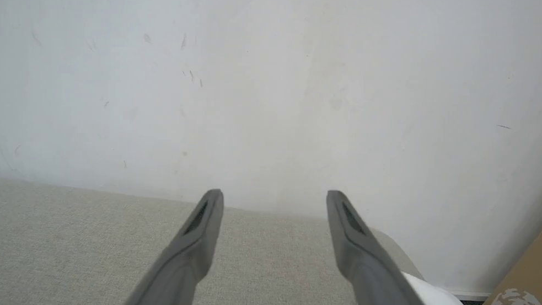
Pixel <452, 209> lies at roughly 66 cm from the camera.
Pixel <374, 221> lies at roughly 67 cm from the camera.
Pixel <205, 128> lies at roughly 56 cm from the camera.
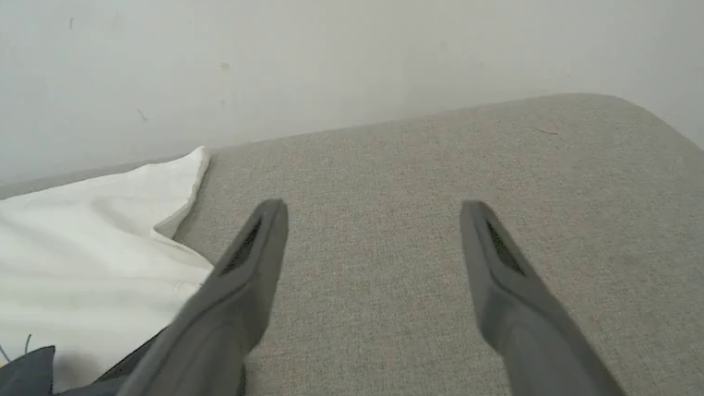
Pixel <549, 316> lies at roughly 7 cm from the camera.
Pixel <322, 254> lies at roughly 32 cm from the camera.
Pixel <591, 0> lies at roughly 51 cm from the camera.
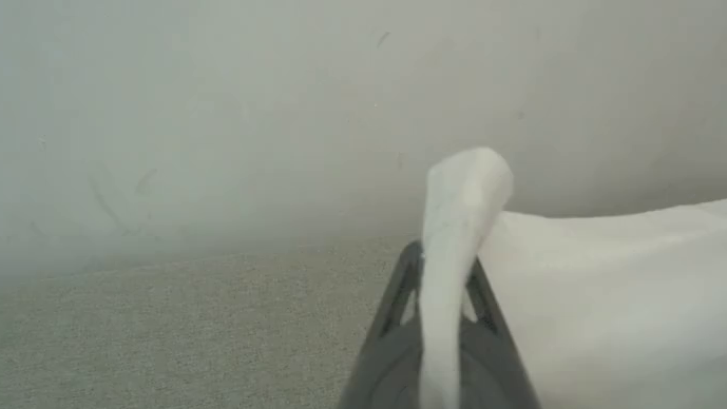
Pixel <125, 213> lies at roughly 52 cm from the camera.
Pixel <236, 80> lies at roughly 44 cm from the camera.
Pixel <8, 10> lies at roughly 38 cm from the camera.
